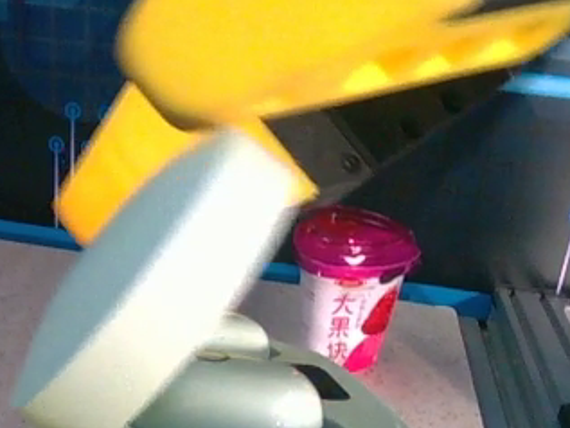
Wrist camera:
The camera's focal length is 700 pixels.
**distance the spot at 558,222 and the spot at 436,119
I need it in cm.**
Roughly 57.8 cm

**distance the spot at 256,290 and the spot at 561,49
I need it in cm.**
Roughly 35.2 cm

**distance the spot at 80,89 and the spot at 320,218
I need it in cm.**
Roughly 33.1 cm

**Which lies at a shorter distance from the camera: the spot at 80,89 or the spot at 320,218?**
The spot at 320,218

